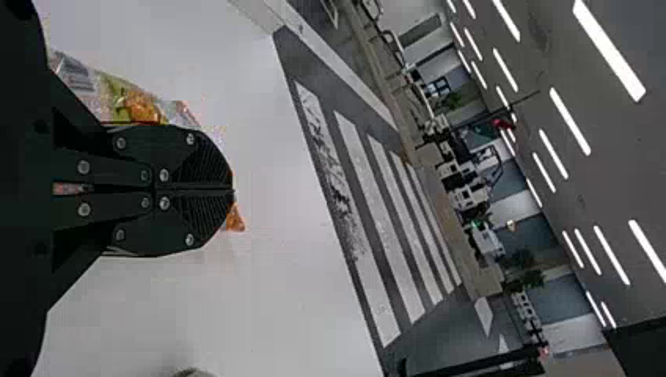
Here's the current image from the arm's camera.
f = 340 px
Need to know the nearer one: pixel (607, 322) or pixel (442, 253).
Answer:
pixel (442, 253)
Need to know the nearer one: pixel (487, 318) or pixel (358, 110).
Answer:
pixel (358, 110)
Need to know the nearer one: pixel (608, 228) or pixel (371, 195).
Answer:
pixel (371, 195)
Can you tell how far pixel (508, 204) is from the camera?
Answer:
about 14.36 meters
